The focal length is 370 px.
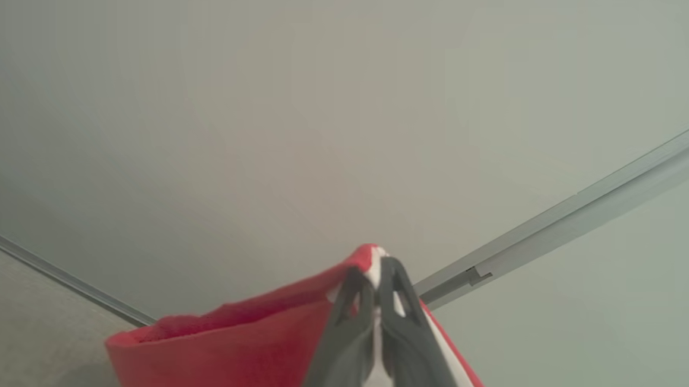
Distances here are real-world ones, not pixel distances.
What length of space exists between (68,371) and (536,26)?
0.427m

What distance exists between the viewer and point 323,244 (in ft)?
1.568

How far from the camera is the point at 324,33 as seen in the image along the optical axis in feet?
1.148

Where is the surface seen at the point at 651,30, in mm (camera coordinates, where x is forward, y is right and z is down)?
(345, 295, -160)

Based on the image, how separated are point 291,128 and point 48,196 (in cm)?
27.7

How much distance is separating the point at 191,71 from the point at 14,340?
0.261 meters

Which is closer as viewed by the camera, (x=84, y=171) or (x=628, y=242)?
(x=84, y=171)

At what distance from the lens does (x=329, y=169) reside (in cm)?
42.1

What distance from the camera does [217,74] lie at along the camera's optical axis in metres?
0.367

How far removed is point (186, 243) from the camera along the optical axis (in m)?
0.468

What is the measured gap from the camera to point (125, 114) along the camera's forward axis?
0.384 m

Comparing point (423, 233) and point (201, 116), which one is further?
point (423, 233)

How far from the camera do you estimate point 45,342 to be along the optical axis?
0.182 meters

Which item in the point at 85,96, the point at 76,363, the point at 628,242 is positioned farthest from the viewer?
the point at 628,242

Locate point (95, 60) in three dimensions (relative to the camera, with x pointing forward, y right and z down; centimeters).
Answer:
(35.8, -21.6, -11.5)

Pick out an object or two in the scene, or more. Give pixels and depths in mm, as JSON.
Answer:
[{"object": "pale wall", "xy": [276, 103], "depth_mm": 382}]

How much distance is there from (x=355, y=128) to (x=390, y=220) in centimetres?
12.7

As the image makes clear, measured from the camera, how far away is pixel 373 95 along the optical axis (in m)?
0.380
